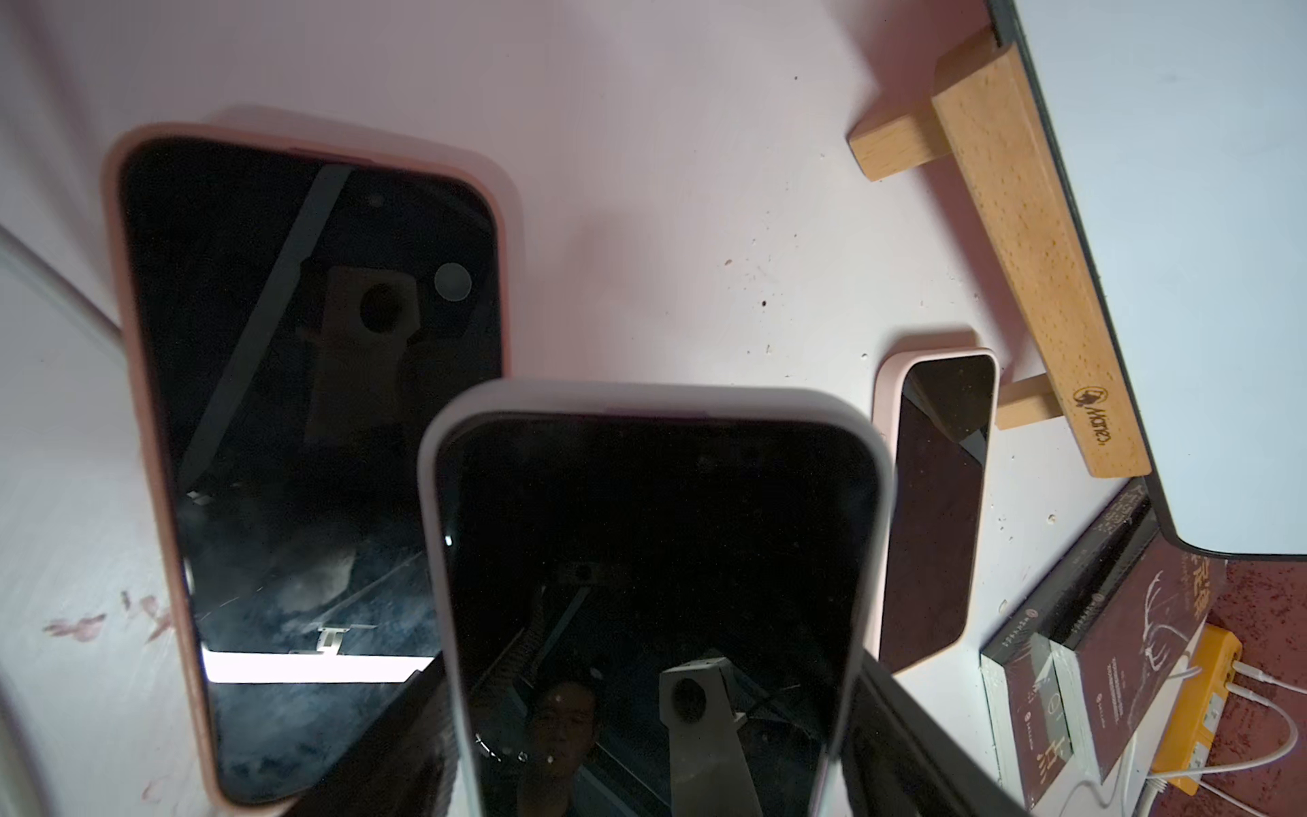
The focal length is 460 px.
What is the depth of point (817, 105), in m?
0.172
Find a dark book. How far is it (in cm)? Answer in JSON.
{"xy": [1032, 739], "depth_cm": 30.8}
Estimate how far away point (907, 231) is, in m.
0.202
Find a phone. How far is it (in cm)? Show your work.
Pixel: (937, 389)
Edge pixels: (926, 657), (936, 350)
Size in the image = sqrt((936 - 926)**2 + (657 - 350)**2) = 307 px
Real size ~ 15.4 cm
Depth = focal length * real size / size in the image = 460 * 15.4 / 307 = 23.1 cm
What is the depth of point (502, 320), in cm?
12.5
